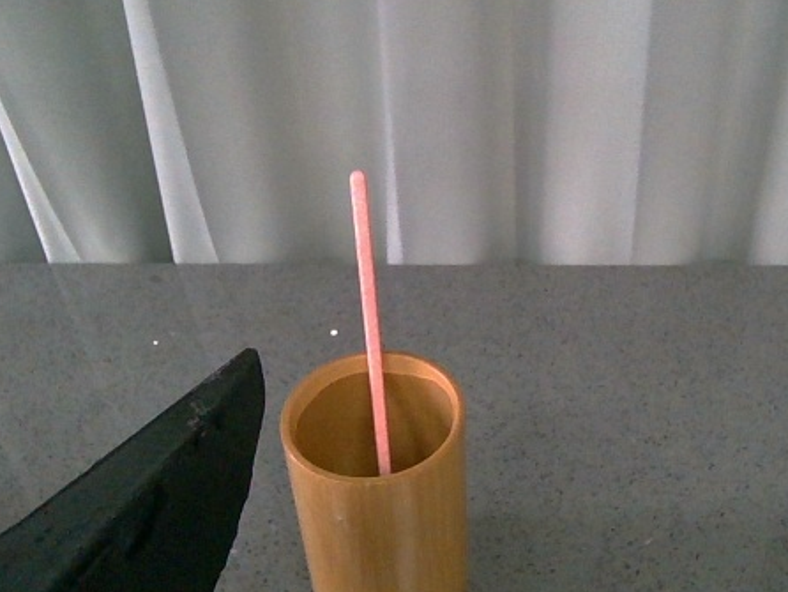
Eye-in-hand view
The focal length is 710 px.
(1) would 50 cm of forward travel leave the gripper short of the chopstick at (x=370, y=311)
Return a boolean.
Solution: false
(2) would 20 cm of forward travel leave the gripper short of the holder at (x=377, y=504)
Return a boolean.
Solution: false
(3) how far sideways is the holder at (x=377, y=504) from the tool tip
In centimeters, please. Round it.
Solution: left 5
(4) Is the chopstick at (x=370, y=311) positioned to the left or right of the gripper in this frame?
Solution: left
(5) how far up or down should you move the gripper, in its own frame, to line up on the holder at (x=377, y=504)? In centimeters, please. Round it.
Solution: down 17
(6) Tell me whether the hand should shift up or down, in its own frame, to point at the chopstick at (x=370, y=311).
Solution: down
